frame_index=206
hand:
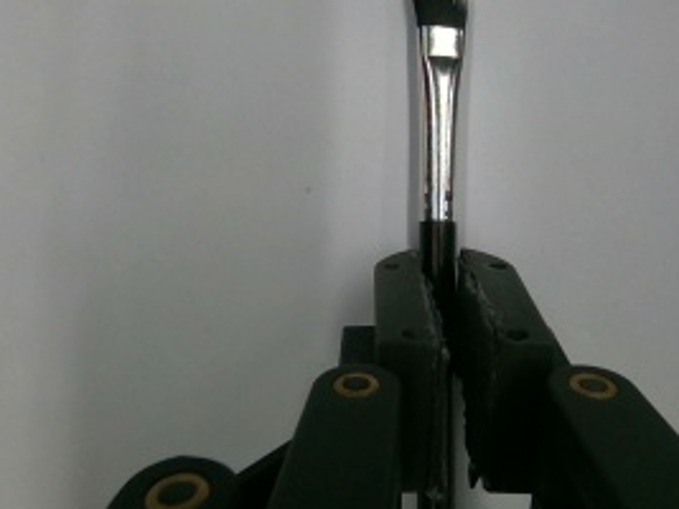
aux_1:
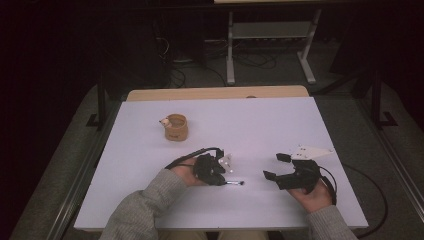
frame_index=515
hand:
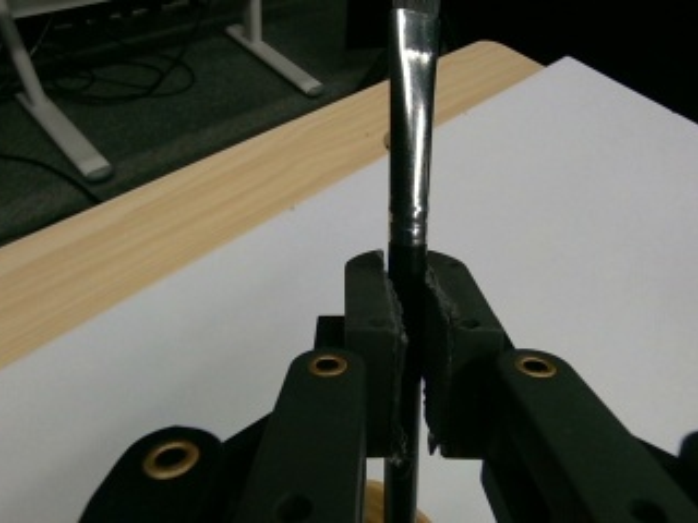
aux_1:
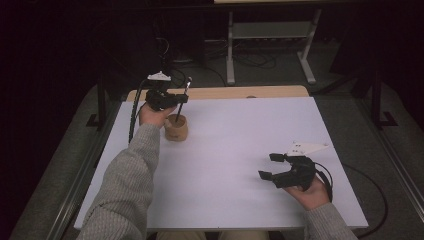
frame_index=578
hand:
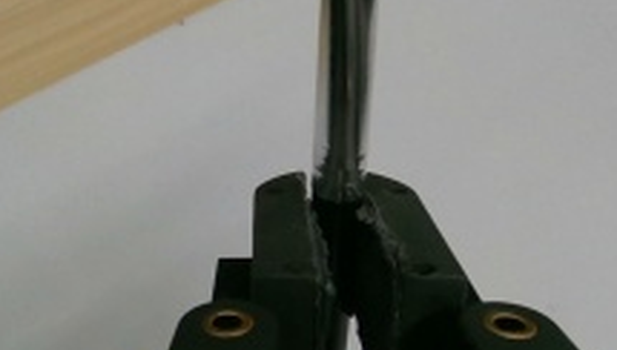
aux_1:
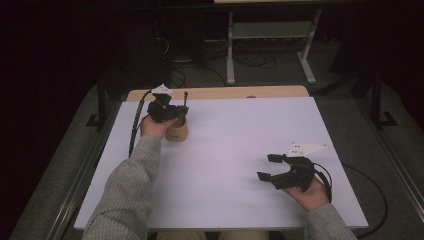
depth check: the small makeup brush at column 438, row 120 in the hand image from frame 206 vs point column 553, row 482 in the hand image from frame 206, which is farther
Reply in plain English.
Ranking the small makeup brush at column 438, row 120 in the hand image from frame 206 and point column 553, row 482 in the hand image from frame 206 by depth, the farther comes out as the small makeup brush at column 438, row 120 in the hand image from frame 206.
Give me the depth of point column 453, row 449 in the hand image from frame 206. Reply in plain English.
The scene depth at point column 453, row 449 in the hand image from frame 206 is 0.095 meters.
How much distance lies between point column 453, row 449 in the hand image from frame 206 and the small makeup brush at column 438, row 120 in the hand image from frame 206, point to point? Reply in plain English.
Between point column 453, row 449 in the hand image from frame 206 and the small makeup brush at column 438, row 120 in the hand image from frame 206, the distance is 0.066 meters.
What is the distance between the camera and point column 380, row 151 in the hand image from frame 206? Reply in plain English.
By my estimate, point column 380, row 151 in the hand image from frame 206 is 0.120 meters from the camera.
